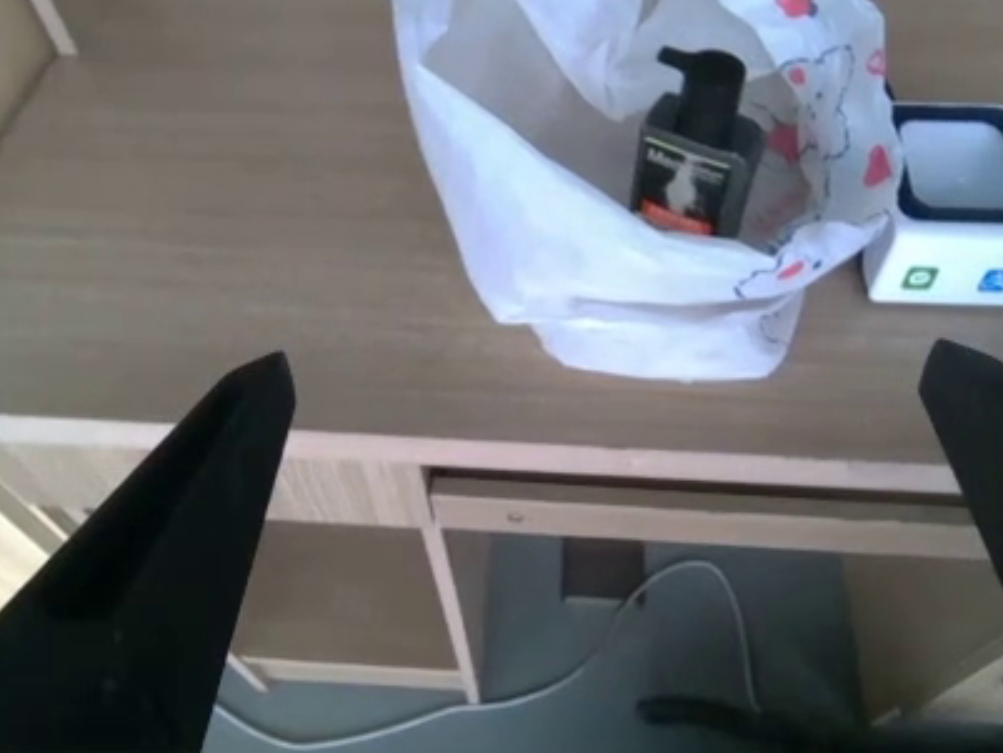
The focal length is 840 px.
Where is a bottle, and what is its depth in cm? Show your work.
Position in the image: (704, 143)
Opposite edges: (644, 129), (759, 155)
Apparent size = √((759 − 644)² + (155 − 129)²) = 118 px
Actual size ≈ 6.1 cm
Distance = focal length × actual size / apparent size = 840 × 6.1 / 118 = 43.4 cm
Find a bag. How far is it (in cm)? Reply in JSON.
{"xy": [536, 28], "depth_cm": 53.5}
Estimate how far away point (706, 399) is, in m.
0.461
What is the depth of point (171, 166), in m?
0.567
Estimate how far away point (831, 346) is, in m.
0.483
